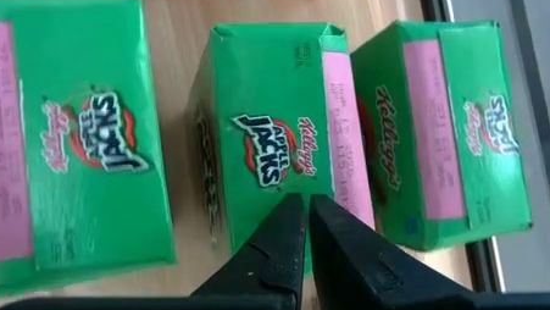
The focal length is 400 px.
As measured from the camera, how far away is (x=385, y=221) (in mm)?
140

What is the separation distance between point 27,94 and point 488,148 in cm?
12.7

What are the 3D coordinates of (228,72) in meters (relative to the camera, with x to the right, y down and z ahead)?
(-0.012, -0.022, 0.107)

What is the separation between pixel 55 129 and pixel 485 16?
5.619 feet

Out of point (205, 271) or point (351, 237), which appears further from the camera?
point (205, 271)

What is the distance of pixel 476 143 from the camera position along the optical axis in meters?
0.121

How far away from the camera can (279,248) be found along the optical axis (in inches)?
2.92

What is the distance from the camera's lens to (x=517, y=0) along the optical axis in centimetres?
153.6

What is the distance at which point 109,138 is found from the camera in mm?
96

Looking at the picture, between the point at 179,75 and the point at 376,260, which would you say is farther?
the point at 179,75

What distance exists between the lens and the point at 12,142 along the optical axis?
0.296ft

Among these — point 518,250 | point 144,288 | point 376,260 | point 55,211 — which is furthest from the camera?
point 518,250

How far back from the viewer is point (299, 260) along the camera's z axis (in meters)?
0.071

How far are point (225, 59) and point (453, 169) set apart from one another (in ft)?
0.242

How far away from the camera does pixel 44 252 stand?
91mm

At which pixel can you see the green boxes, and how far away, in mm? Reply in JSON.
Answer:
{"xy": [278, 138], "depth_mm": 108}

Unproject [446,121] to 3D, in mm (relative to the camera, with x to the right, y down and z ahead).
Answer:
(52, -10, 120)

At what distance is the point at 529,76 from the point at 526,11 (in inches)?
10.23
